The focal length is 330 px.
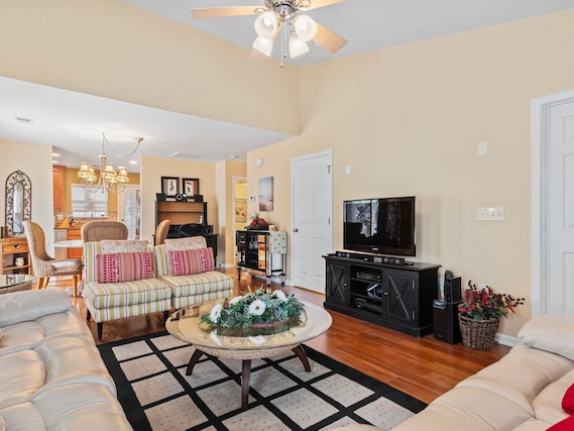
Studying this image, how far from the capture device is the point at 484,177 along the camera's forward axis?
3192 millimetres

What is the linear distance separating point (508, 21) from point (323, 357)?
3373 mm

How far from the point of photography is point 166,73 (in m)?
3.86

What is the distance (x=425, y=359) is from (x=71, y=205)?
9091 mm

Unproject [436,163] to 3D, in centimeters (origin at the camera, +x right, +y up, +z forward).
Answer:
(159, 56, 357)

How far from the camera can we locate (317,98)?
4988mm

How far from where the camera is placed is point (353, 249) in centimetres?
410

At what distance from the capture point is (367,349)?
9.59ft

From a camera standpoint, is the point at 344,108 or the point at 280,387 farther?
the point at 344,108

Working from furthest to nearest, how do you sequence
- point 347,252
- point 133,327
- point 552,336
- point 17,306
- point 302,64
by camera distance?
point 302,64
point 347,252
point 133,327
point 17,306
point 552,336

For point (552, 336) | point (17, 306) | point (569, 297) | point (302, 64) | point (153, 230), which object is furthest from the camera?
point (153, 230)

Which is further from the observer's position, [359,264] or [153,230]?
[153,230]

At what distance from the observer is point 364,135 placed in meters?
4.33

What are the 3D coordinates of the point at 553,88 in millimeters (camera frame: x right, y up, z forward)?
(2202, 1052, 2801)

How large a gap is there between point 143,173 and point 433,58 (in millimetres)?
5735

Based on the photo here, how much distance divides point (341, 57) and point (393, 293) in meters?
3.18

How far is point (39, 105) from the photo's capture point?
11.9 feet

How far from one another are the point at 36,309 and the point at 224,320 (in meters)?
1.35

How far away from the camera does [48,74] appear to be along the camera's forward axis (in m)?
3.11

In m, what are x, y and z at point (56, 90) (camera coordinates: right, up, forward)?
(-2.27, 1.24, 3.20)

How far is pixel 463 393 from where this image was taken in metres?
1.40

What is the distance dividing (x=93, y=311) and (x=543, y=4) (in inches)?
187

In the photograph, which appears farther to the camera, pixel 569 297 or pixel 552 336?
pixel 569 297
